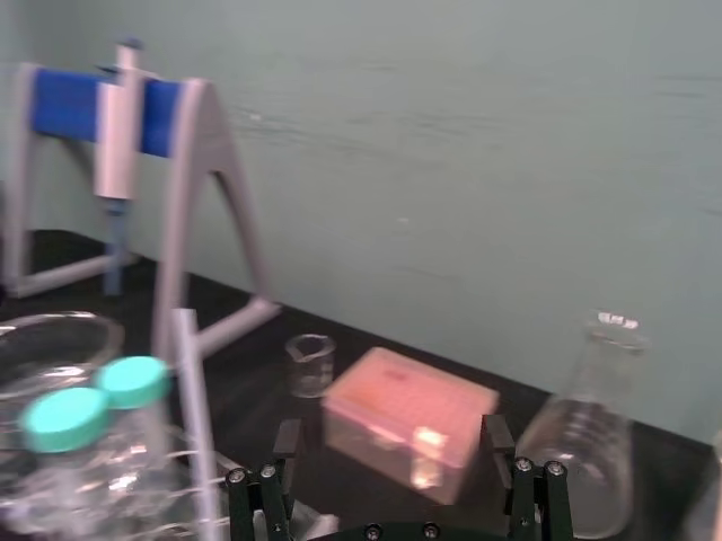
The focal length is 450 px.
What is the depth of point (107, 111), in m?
0.397
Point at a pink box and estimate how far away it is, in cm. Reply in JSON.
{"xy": [402, 416], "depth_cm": 33.7}
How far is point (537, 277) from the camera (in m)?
0.672
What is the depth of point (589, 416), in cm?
28.7
